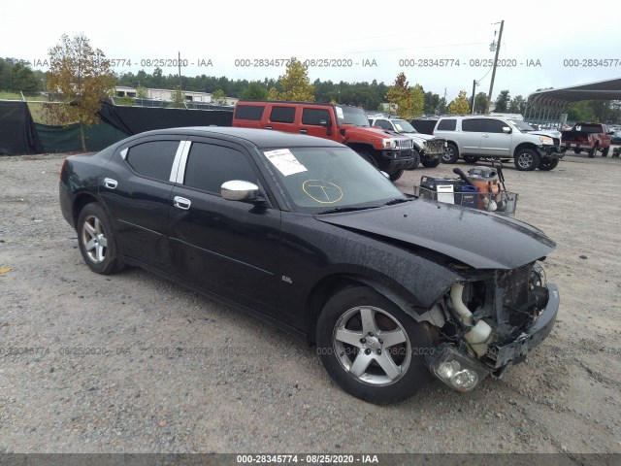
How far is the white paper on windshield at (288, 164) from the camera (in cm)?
342.2
